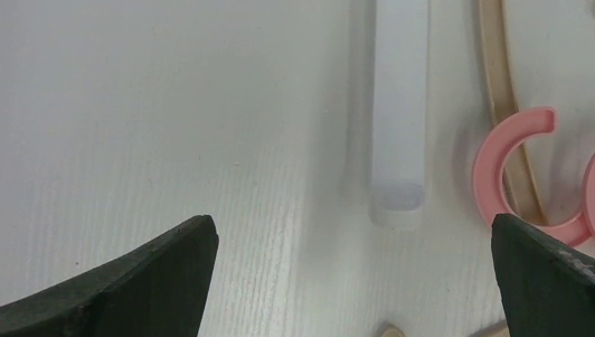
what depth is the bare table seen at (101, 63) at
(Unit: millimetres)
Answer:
300mm
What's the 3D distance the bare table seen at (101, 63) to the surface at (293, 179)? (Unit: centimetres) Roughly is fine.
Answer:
13cm
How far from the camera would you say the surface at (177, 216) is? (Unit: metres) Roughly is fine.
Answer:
0.29m
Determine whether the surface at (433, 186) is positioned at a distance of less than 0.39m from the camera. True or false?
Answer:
true
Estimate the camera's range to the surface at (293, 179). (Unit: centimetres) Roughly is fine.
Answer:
28cm
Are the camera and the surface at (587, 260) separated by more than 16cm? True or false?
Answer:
false
